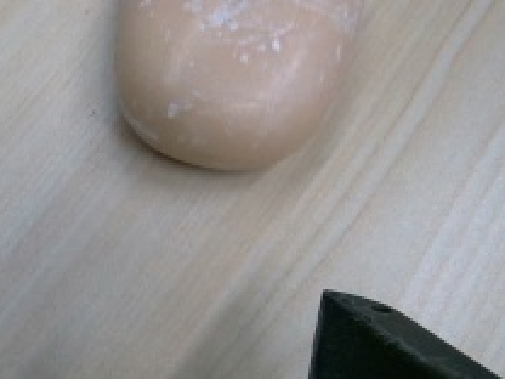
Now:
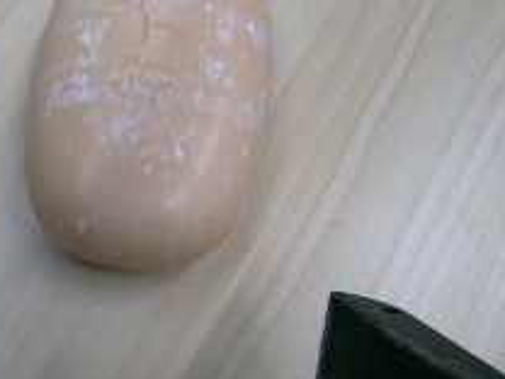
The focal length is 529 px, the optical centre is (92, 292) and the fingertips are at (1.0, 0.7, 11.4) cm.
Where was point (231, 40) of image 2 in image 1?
out of view
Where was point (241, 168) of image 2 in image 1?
[334, 68]
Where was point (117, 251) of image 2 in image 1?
[206, 139]
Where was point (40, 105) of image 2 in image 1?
out of view
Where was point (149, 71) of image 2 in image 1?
out of view
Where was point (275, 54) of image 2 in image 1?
out of view
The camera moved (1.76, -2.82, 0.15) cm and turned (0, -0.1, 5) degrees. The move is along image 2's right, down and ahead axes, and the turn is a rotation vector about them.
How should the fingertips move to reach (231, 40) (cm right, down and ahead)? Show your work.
In image 1: out of view, so can't triangulate
Estimated depth ≈ 12.2 cm
Right of the camera = (x - centre x) * depth / focal length = (231 - 92) * 12.2 / 529 = 3.2 cm
Down from the camera = (y - centre y) * depth / focal length = (40 - 292) * 12.2 / 529 = -5.8 cm
Offset = (right, down, depth) - fingertips = (3.2, -5.8, 12.2) - (1.0, 0.7, 11.4) = (2.2, -6.5, 0.8) cm
Between the fingers? no
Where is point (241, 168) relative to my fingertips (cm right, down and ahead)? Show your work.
In image 1: (334, 68)
Lens distortion: small
With the camera's turn undone = (334, 68) rotated by (0, 0.1, -5) degrees = (315, 48)
Shift in y = 48 - 168 = -120 px
Pixels from centre = 48 - 292 = -244 px
Depth = (focal length * move down - pixels from centre * move ahead) / shift = (529 * (-2.82) - (-244) * 0.15) / (-120) = (-1491.78 - (-36.6)) / (-120) = -1455.18 / (-120) = 12.1 cm
Right of the camera = (x - centre x) * depth / focal length = (241 - 92) * 12.1 / 529 = 3.4 cm
Down from the camera = (y - centre y) * depth / focal length = (168 - 292) * 12.1 / 529 = -2.8 cm
Offset = (right, down, depth) - fingertips = (3.4, -2.8, 12.1) - (1.0, 0.7, 11.4) = (2.4, -3.5, 0.7) cm
Between the fingers? no
